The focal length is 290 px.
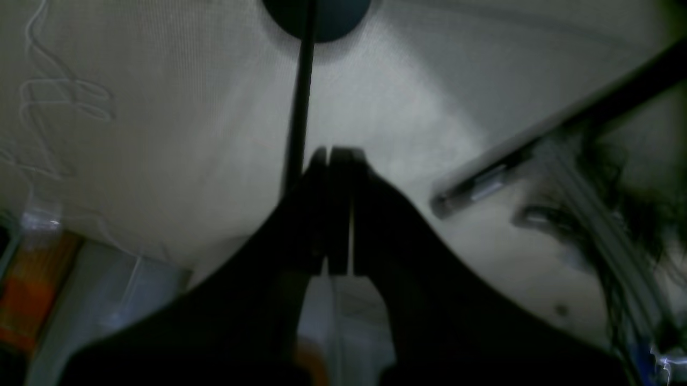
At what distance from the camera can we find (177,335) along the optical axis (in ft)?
0.154
